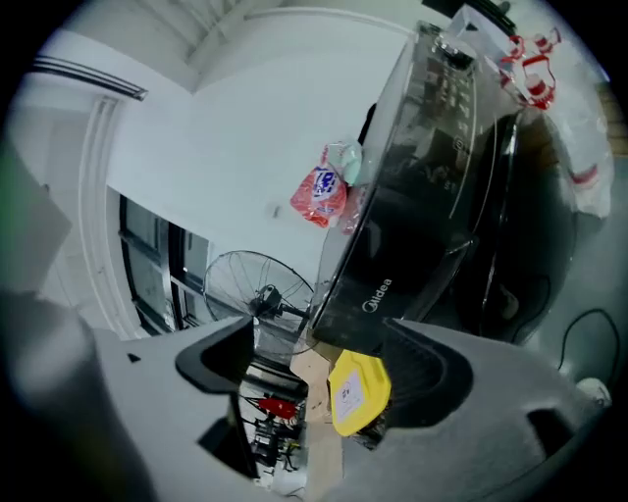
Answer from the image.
Query: Tell me how far into the scene pixel (265, 368) sits, measured from the camera. In mm, please.
Result: 1797 millimeters
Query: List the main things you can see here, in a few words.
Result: black appliance, fan, plastic bags, yellow object, gripper jaws, windows
Query: does pixel (408, 167) sit closer to the lens than the point located at (378, 293) does
Answer yes or no.
Result: yes
Query: Am I right that pixel (363, 167) is closer to the camera than pixel (213, 275), or not? Answer yes or no.
Result: yes
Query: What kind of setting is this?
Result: an indoor room with white walls
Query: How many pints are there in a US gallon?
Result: 8 pints
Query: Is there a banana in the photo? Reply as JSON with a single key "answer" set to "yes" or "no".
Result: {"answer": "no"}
